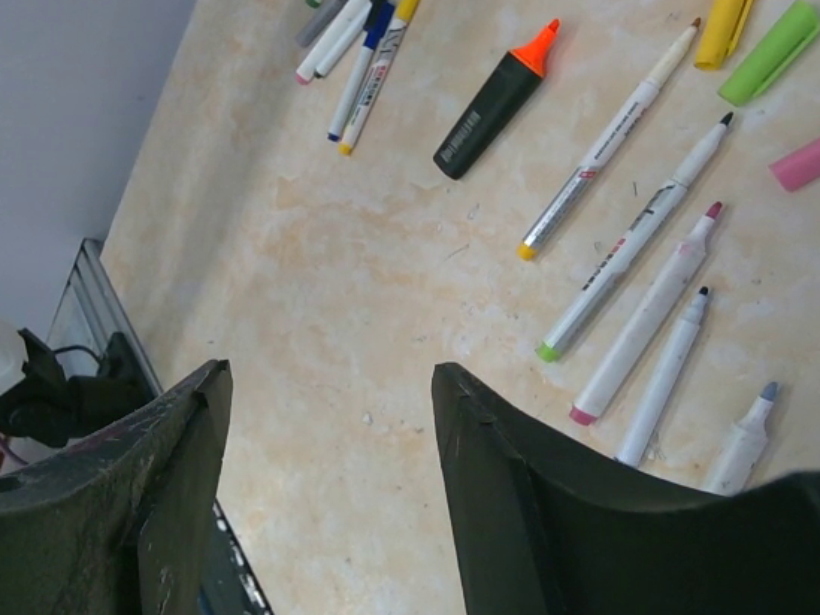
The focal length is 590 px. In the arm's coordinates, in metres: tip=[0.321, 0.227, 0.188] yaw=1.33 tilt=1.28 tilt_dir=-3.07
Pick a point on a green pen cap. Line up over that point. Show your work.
Green pen cap: pixel (795, 29)
Spot straight below the gripper: (603, 403)
Error right in the image: about 0.095 m
Error up in the image: about 0.141 m
Image right, in the arm's axes = (cos(yaw), sin(yaw)) = (cos(1.33), sin(1.33)) = (0.238, 0.971)
Image up, in the arm's axes = (-sin(yaw), cos(yaw)) = (-0.971, 0.238)
Move = error right * image right + error up * image up = 0.095 * (0.238, 0.971) + 0.141 * (-0.971, 0.238) = (-0.114, 0.126) m
New position = tip + move = (0.321, 0.227) + (-0.114, 0.126) = (0.207, 0.353) m
Distance to move = sqrt((-0.114)^2 + 0.126^2) = 0.170 m
Lined up already (within 0.02 m)? 0.170 >= 0.02, so no
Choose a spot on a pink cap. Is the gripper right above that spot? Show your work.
Pink cap: pixel (799, 169)
Spot straight below the gripper: (603, 403)
Error right in the image: about 0.086 m
Error up in the image: about 0.084 m
Image right, in the arm's axes = (cos(yaw), sin(yaw)) = (cos(1.33), sin(1.33)) = (0.238, 0.971)
Image up, in the arm's axes = (-sin(yaw), cos(yaw)) = (-0.971, 0.238)
Move = error right * image right + error up * image up = 0.086 * (0.238, 0.971) + 0.084 * (-0.971, 0.238) = (-0.061, 0.103) m
New position = tip + move = (0.321, 0.227) + (-0.061, 0.103) = (0.260, 0.330) m
Distance to move = sqrt((-0.061)^2 + 0.103^2) = 0.120 m
Lined up (within 0.02 m)? 0.120 >= 0.02, so no
